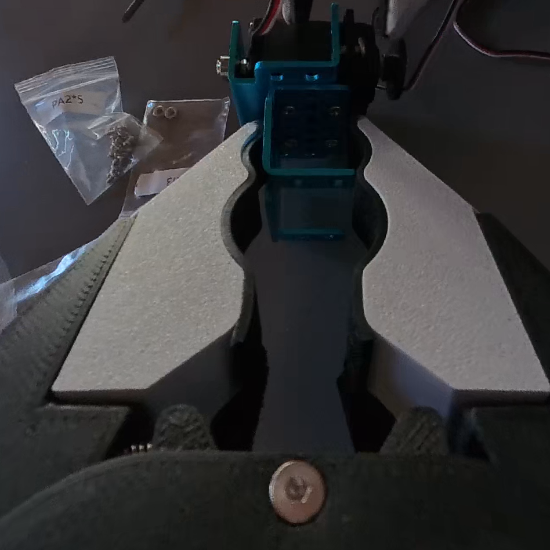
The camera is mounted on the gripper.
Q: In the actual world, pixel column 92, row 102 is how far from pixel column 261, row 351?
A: Approximately 0.123 meters
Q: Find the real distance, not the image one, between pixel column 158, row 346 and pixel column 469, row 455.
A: Approximately 0.046 meters
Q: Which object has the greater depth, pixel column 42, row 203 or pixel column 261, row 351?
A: Pixel column 42, row 203
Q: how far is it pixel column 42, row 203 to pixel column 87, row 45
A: Approximately 0.082 meters
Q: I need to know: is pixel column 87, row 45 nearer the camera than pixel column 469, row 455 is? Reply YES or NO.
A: NO
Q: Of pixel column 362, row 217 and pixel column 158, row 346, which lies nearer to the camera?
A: Pixel column 158, row 346
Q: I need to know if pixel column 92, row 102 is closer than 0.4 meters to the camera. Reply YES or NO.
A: YES
